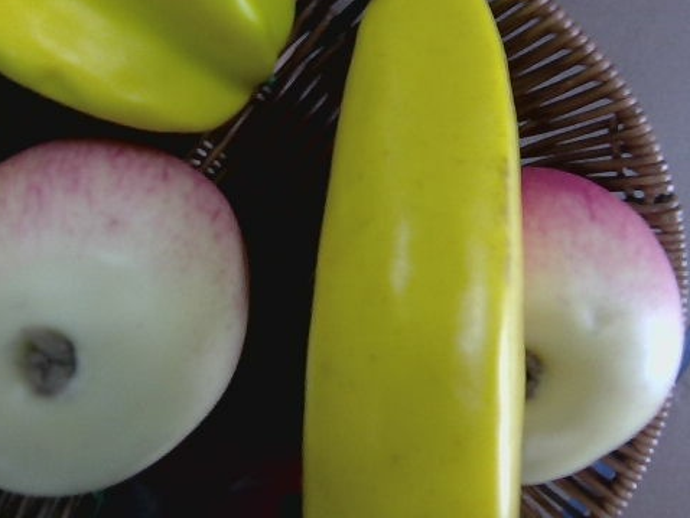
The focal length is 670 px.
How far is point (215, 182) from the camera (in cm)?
20.0
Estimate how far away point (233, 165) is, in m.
0.20
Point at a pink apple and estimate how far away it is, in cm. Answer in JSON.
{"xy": [602, 297], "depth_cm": 15.3}
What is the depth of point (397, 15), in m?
0.14
